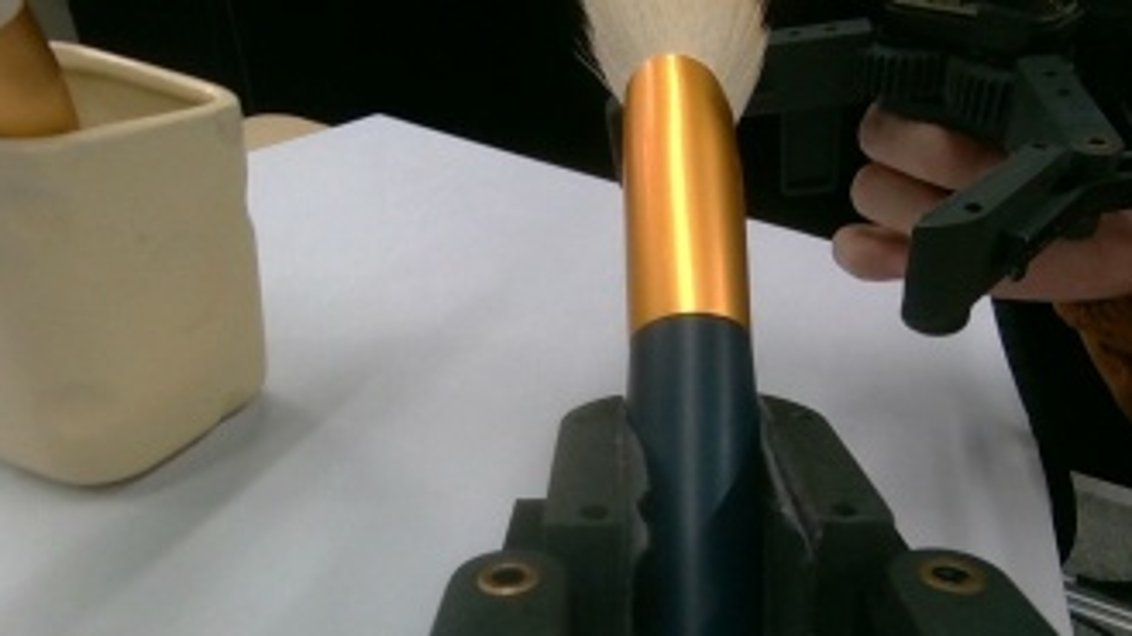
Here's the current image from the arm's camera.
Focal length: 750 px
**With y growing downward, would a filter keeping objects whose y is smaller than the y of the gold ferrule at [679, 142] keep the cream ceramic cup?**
no

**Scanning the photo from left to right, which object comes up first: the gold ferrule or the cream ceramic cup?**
the cream ceramic cup

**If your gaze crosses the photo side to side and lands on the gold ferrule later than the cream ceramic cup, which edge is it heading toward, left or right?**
right

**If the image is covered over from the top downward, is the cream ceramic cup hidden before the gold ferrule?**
no

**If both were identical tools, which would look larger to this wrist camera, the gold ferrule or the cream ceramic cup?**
the gold ferrule

